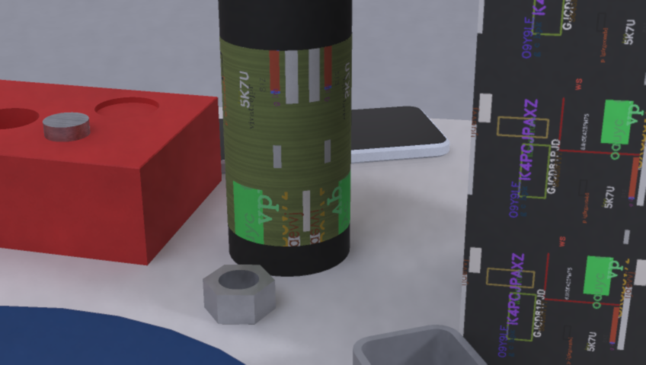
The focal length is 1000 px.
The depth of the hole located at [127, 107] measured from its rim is 3 mm.
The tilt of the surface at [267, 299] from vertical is 0°.
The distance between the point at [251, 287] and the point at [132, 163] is 80 mm.
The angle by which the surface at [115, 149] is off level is 0°.
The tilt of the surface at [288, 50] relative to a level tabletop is 88°.
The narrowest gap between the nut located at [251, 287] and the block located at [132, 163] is 45 mm.
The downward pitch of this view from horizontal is 23°.
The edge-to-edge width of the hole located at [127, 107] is 32 mm.
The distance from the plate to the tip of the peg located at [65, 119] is 7 mm.
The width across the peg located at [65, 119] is 21 mm.
